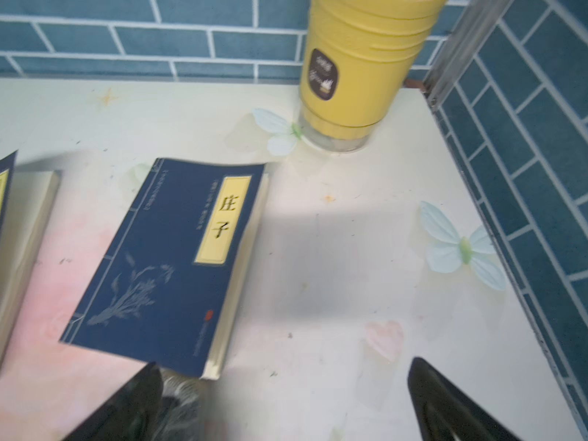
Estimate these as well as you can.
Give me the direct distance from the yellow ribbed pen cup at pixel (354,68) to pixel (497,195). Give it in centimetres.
27.8
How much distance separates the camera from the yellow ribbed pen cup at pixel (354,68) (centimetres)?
23.4
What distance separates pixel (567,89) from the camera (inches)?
11.4
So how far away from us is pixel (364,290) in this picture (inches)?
10.0
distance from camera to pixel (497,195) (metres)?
0.367
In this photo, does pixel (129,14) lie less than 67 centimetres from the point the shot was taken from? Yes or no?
Yes
